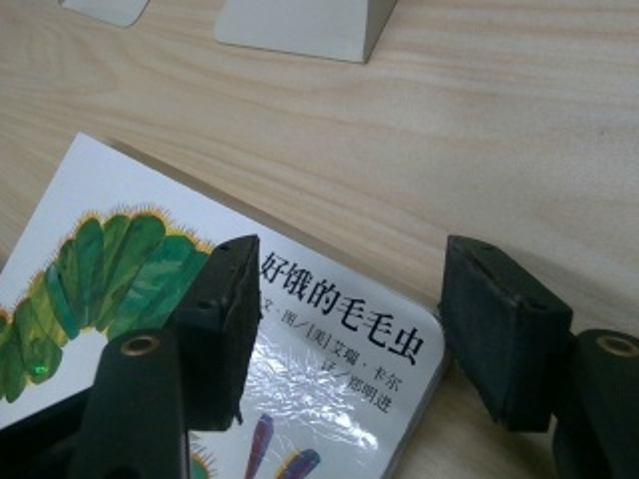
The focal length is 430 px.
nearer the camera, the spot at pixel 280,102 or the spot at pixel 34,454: The spot at pixel 34,454
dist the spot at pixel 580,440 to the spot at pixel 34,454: 7.9 centimeters
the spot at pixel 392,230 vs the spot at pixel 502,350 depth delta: 5.6 centimeters
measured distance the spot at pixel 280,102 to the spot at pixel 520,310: 12.3 centimeters
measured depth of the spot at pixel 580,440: 6.4 centimeters
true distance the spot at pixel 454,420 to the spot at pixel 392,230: 5.3 centimeters
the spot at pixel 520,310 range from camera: 6.8 centimeters
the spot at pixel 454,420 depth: 10.7 centimeters
